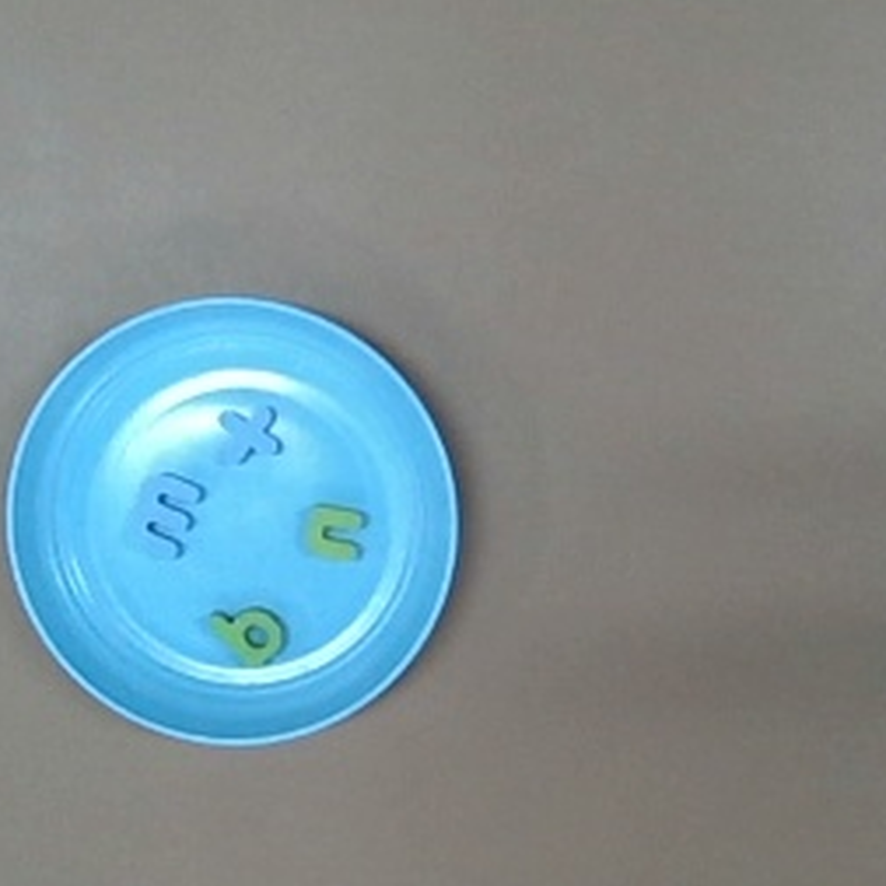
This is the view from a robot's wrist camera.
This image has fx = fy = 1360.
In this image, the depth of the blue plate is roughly 61.5 centimetres.
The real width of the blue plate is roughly 19.9 centimetres.
